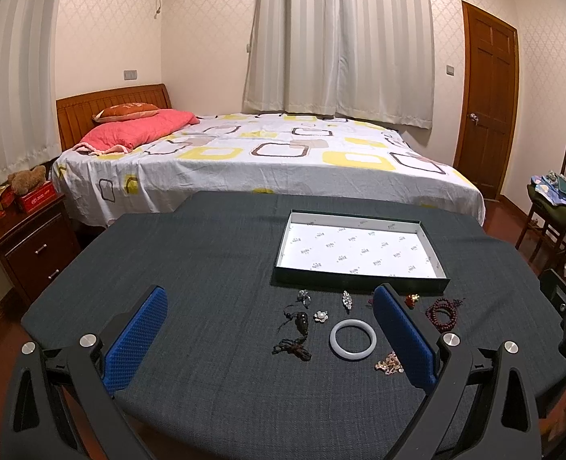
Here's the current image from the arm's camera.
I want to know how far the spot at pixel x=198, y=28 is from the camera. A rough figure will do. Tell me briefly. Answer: The estimated depth of the spot at pixel x=198, y=28 from the camera is 164 centimeters.
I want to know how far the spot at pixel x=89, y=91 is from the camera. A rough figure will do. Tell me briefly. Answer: The estimated depth of the spot at pixel x=89, y=91 from the camera is 114 centimeters.
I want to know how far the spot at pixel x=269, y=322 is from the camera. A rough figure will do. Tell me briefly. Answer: The estimated depth of the spot at pixel x=269, y=322 from the camera is 36 centimeters.
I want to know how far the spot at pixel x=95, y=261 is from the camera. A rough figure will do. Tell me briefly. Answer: The estimated depth of the spot at pixel x=95, y=261 from the camera is 44 centimeters.
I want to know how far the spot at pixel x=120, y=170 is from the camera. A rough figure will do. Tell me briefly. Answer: The estimated depth of the spot at pixel x=120, y=170 from the camera is 87 centimeters.
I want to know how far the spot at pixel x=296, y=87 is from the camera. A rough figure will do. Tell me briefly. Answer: The estimated depth of the spot at pixel x=296, y=87 from the camera is 181 centimeters.
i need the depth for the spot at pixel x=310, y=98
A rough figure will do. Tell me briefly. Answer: Along the camera's viewing axis, the spot at pixel x=310, y=98 is 186 centimeters out.
